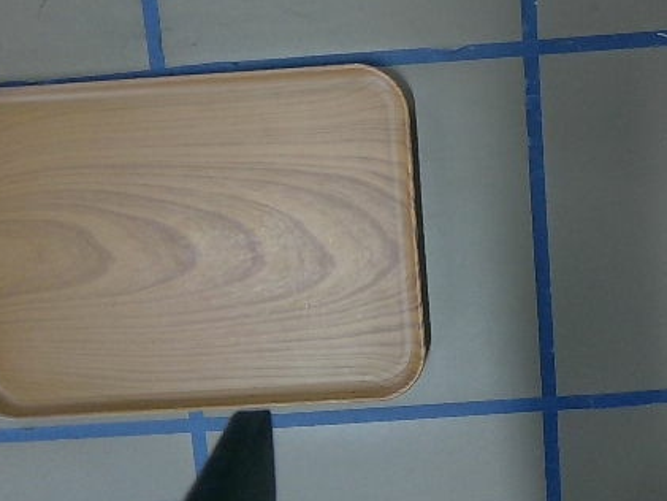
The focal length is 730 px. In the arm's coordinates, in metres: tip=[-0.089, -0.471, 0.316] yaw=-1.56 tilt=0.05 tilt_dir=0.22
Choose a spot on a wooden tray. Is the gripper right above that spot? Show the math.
Wooden tray: pixel (182, 240)
Spot straight below the gripper: (463, 215)
Gap right in the picture ~ -0.188 m
Gap up in the picture ~ -0.014 m
Picture right, in the arm's axes = (cos(yaw), sin(yaw)) = (cos(-1.56), sin(-1.56)) = (0.011, -1.000)
Picture up, in the arm's axes = (-sin(yaw), cos(yaw)) = (1.000, 0.011)
Move = gap right * picture right + gap up * picture up = -0.188 * (0.011, -1.000) + (-0.014) * (1.000, 0.011) = (-0.016, 0.188) m
Goal = tip + move = (-0.089, -0.471) + (-0.016, 0.188) = (-0.105, -0.283) m
Length of the move = sqrt((-0.016)**2 + 0.188**2) = 0.189 m
Lined up (within 0.02 m)? 0.189 >= 0.02, so no
